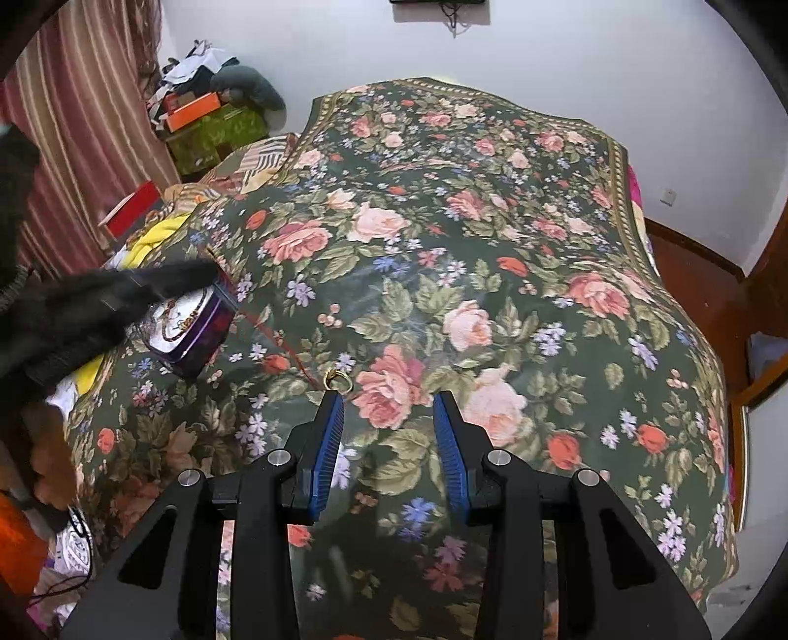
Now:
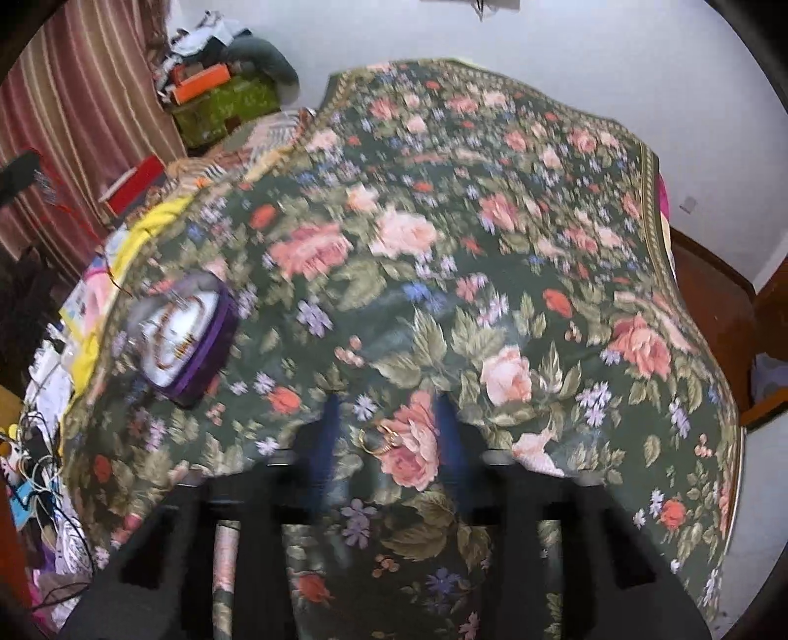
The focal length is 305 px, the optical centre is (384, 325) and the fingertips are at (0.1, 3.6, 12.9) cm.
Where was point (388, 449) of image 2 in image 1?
[365, 397]
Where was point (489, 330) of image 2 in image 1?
[448, 289]
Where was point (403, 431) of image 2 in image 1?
[379, 380]
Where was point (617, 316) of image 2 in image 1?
[573, 275]
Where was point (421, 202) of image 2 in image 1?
[391, 199]
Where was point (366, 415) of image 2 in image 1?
[346, 369]
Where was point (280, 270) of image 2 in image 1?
[272, 257]
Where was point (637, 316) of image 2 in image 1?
[592, 273]
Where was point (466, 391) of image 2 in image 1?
[432, 341]
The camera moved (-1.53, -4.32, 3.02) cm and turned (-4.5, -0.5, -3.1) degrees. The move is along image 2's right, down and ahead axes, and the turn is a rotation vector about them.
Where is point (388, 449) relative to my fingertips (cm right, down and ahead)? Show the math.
In image 1: (365, 397)
Lens distortion: too large to triangulate
Depth ≈ 17.2 cm
Right of the camera ≈ 0.2 cm
Down from the camera ≈ 7.4 cm
From the fingertips = (right, down, depth) − fingertips = (0.2, 7.4, 17.2) − (0.1, 3.6, 12.9) = (0.1, 3.8, 4.3) cm
If I closed now, would that point be between the fingertips? no
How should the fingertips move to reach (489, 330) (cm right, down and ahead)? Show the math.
In image 1: (448, 289)
Lens distortion: small
Corrected for the turn = (448, 289) rotated by (4.5, 0.5, 3.1) degrees = (454, 268)
Parallax in y = 268 − 330 = -62 px
Pixels from centre = 268 − 325 = -57 px
Depth = (focal length × move down − pixels from centre × move ahead) / parallax = (305 × (-4.32) − (-57) × 3.02) / (-62) = (-1317.6 − (-172.14)) / (-62) = -1145.46 / (-62) = 18.5 cm
Right of the camera ≈ 6.6 cm
Down from the camera ≈ 0.3 cm
From the fingertips = (right, down, depth) − fingertips = (6.6, 0.3, 18.5) − (0.1, 3.6, 12.9) = (6.5, -3.3, 5.6) cm
If I closed now, would that point be between the fingertips? no
